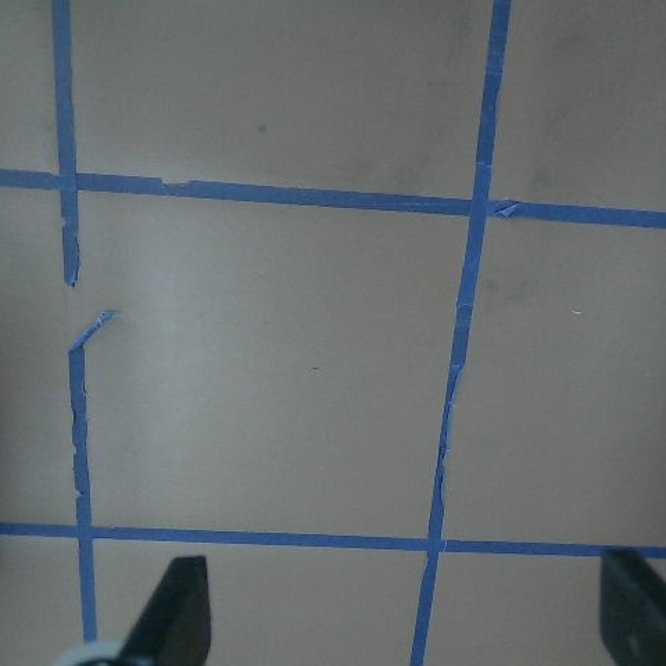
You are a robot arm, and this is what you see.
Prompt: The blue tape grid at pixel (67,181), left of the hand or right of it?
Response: Left.

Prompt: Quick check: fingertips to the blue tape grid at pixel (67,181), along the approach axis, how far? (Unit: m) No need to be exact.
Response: 0.23 metres.

